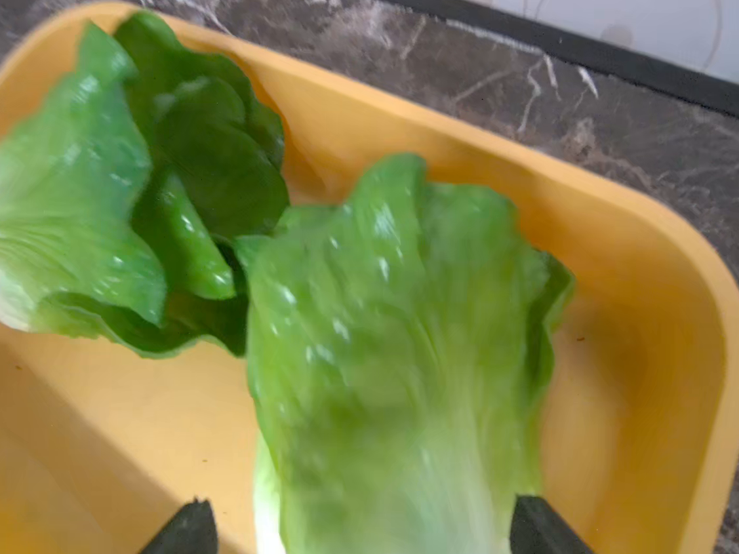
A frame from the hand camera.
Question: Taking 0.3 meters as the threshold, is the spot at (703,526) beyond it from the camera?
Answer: no

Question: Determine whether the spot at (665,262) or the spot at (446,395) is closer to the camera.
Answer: The spot at (446,395) is closer to the camera.

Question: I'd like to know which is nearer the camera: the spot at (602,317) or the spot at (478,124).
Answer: Going with the spot at (602,317).

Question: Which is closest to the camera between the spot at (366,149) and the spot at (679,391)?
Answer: Looks like the spot at (679,391).

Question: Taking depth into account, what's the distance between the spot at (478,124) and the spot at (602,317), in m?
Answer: My estimate is 0.121 meters.

